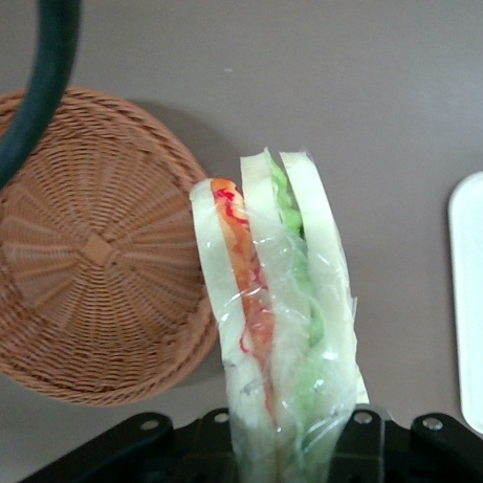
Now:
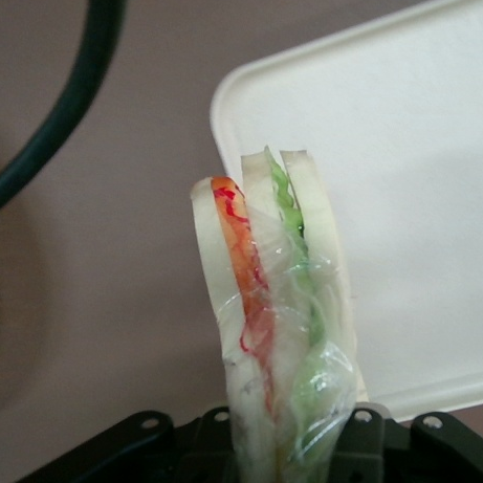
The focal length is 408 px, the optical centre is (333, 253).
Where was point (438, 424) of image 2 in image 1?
on the gripper
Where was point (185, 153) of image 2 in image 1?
[417, 219]
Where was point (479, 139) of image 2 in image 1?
out of view
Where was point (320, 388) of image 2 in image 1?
moved
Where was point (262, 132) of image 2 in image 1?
[479, 216]
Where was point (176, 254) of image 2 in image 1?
[389, 288]
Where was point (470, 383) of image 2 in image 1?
out of view
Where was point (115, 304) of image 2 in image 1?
hidden
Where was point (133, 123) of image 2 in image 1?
[384, 191]
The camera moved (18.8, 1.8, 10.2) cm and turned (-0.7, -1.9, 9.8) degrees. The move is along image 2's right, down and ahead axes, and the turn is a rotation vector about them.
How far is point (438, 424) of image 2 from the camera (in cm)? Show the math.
Match in image 1: it moves with the camera, so can't triangulate
Depth ≈ 10.3 cm
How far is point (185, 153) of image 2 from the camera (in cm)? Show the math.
Match in image 1: (417, 219)
Lens distortion: small
Corrected for the turn = (417, 219) rotated by (0.7, 1.9, -9.8) degrees = (424, 199)
Disparity in x = 424 − 185 = 239 px
Pixels from centre = 424 − 333 = 91 px
Depth = (focal length × move right − pixels from centre × move ahead) ÷ disparity = (408 × 18.8 − 91 × 10.2) ÷ 239 = (7670.4 − 928.2) ÷ 239 = 6742.2 ÷ 239 = 28.2 cm
